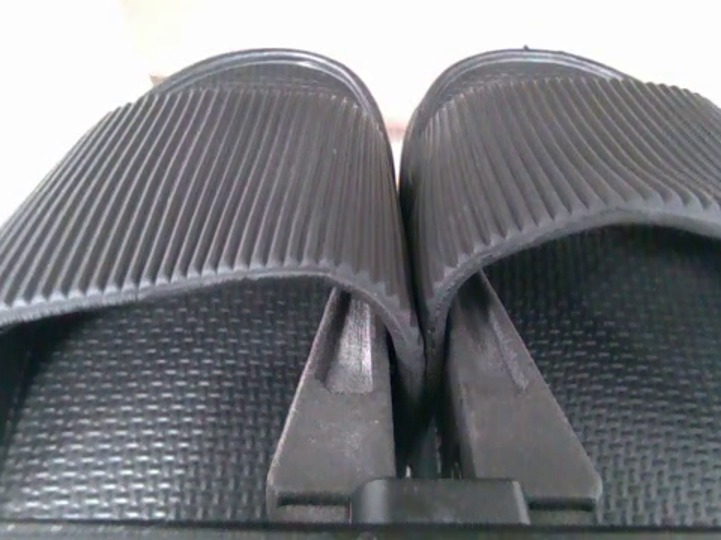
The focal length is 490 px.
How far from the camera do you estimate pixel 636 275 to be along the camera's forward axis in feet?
0.46

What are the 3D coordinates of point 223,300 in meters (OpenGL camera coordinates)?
(-0.036, -0.008, -0.131)

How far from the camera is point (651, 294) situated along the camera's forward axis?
0.452 ft

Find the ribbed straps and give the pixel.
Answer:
[239,195]

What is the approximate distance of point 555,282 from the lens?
5.42 inches

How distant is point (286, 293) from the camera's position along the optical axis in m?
0.13

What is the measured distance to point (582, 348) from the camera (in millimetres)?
129

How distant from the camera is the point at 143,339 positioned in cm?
12.3

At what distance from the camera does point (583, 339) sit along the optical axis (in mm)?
131

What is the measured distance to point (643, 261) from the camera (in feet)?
0.46

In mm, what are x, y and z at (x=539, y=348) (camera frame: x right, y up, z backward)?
(48, -21, -129)
